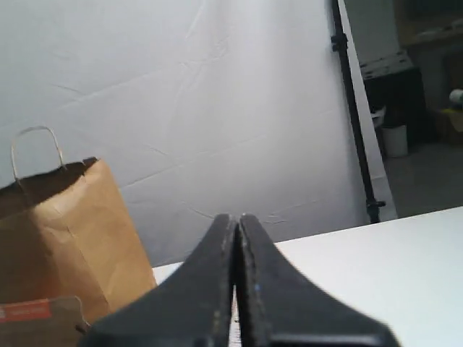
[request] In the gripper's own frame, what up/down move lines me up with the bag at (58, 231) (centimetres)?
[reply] Down: 13.6 centimetres.
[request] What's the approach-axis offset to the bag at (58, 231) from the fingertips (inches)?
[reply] 9.4 inches.
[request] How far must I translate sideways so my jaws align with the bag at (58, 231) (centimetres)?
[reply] Left: 18.5 centimetres.
